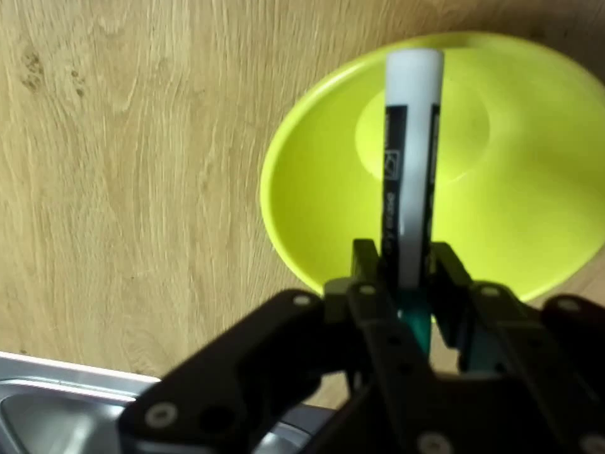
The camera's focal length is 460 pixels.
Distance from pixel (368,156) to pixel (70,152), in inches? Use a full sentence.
In the real scene, pixel (70,152) and pixel (368,156) are separated by 7.9 in, point to point.
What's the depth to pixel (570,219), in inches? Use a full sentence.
Pixel (570,219) lies at roughly 9.2 in from the camera.
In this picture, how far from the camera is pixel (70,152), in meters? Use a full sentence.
The distance between the lens and pixel (70,152) is 0.317 m.
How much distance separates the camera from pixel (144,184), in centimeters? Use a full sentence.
The estimated depth of pixel (144,184) from the camera is 32.8 cm.
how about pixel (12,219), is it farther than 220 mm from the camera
Yes
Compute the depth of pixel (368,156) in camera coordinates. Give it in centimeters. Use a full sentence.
The camera sees pixel (368,156) at a depth of 28.8 cm.
